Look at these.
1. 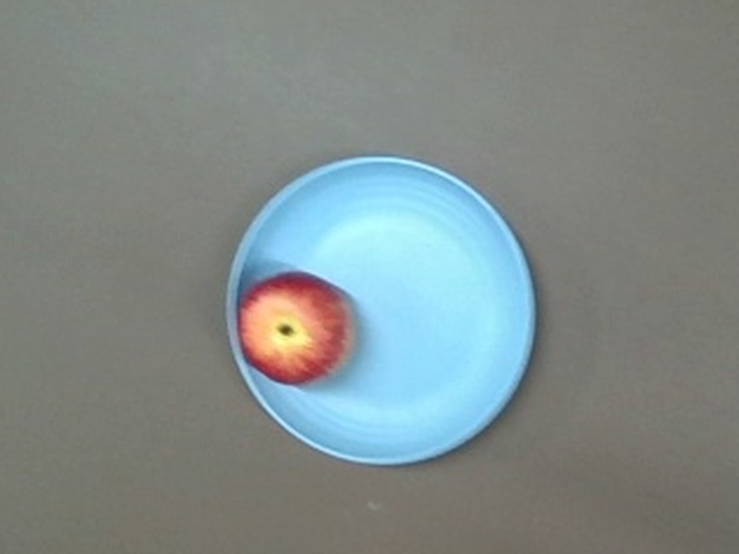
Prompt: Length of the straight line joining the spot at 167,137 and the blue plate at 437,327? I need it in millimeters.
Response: 223 mm

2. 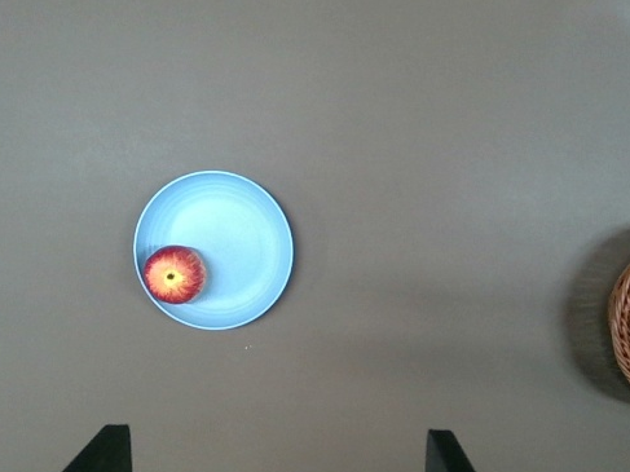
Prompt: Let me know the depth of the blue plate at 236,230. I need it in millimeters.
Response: Estimated at 640 mm.

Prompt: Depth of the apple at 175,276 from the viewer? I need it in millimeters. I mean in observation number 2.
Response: That's 584 mm.

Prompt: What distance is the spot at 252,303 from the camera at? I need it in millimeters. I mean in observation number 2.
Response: Depth: 637 mm.

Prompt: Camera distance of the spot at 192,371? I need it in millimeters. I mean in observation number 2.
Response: I'd estimate 650 mm.

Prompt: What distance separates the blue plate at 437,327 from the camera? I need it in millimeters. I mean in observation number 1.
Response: The blue plate at 437,327 sits about 606 mm away.

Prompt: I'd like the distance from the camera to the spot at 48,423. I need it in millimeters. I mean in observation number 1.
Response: About 664 mm from the camera.

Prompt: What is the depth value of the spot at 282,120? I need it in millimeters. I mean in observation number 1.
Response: It's 635 mm away.

